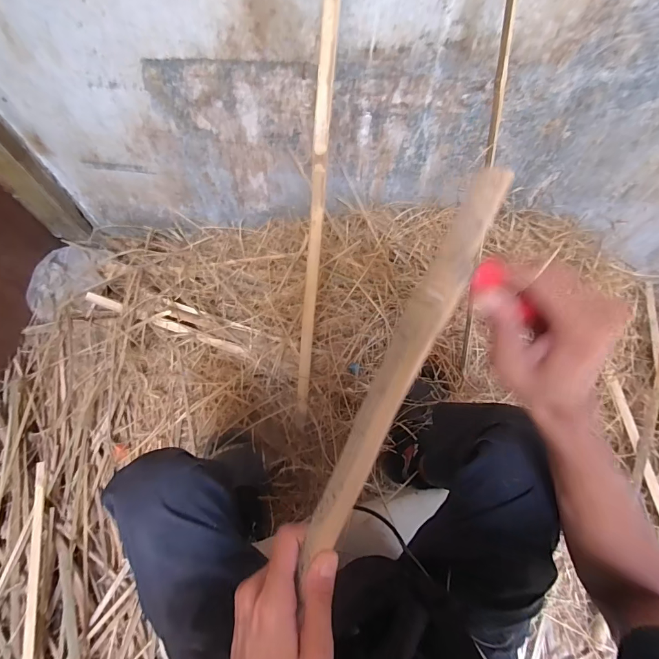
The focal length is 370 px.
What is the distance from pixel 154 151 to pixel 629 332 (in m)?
1.248

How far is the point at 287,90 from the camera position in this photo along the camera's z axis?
27.97 inches

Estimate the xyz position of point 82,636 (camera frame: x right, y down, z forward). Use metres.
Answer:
(-0.493, 0.611, 0.729)

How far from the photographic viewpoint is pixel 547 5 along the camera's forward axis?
558 millimetres

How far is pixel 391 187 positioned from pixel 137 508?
793 millimetres

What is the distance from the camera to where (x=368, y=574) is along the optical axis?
492 millimetres

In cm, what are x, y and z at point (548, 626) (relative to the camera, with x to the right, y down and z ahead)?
(45.5, 62.1, 78.8)

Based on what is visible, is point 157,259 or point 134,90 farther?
point 157,259

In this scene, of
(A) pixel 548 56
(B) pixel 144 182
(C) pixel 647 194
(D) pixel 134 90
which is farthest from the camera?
(B) pixel 144 182

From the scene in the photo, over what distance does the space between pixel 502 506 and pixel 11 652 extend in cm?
92.9

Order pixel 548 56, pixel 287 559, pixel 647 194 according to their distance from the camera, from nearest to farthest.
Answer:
pixel 287 559 → pixel 548 56 → pixel 647 194

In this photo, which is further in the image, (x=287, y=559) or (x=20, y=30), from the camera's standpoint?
(x=20, y=30)

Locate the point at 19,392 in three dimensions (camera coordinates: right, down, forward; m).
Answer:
(-0.805, 0.163, 0.949)

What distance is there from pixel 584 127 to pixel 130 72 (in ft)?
2.846

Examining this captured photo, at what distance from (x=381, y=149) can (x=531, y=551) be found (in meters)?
0.749

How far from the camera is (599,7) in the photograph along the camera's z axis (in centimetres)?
55.0

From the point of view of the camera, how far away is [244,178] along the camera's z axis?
36.38 inches

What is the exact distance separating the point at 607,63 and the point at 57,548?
137.6cm

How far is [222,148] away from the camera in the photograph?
848 millimetres

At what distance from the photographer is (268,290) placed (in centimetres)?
99.6

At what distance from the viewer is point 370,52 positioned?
2.078ft

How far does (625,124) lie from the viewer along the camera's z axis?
69.4cm

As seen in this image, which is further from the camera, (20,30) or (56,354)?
(56,354)
